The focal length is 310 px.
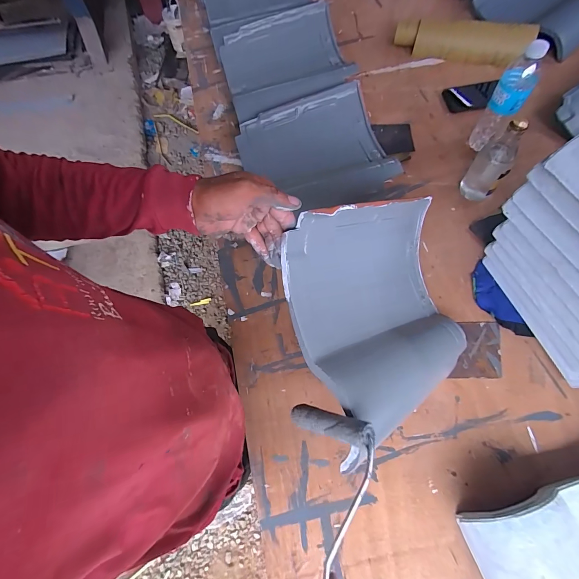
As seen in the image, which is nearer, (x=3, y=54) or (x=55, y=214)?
(x=55, y=214)

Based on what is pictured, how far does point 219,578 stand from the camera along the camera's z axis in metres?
1.076

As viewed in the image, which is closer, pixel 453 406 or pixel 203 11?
pixel 453 406

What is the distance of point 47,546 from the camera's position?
17.6 cm

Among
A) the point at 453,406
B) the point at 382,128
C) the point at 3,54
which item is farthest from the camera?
the point at 3,54

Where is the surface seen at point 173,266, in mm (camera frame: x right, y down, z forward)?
(-578, -115, 1541)

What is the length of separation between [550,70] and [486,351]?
76.4 centimetres

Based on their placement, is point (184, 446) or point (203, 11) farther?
point (203, 11)

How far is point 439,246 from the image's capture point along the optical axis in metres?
0.637

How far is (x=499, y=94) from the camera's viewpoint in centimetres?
60.5

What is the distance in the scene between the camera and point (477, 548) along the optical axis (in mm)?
414

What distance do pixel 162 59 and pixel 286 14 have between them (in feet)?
5.812

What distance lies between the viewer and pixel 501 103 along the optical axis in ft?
1.977

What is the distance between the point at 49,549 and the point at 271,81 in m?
0.931

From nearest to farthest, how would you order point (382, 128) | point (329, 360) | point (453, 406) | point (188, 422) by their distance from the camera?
point (188, 422) → point (329, 360) → point (453, 406) → point (382, 128)

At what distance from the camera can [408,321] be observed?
1.679 feet

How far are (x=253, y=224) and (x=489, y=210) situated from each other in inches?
21.50

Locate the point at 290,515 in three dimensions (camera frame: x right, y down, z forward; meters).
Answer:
(0.002, 0.355, 0.485)

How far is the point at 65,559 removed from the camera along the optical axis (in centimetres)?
19.8

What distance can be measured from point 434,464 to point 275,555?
28.1 centimetres

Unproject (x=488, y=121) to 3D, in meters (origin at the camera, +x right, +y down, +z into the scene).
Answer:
(0.444, -0.375, 0.690)

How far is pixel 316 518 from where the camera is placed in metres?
0.478

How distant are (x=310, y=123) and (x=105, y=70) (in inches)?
78.39
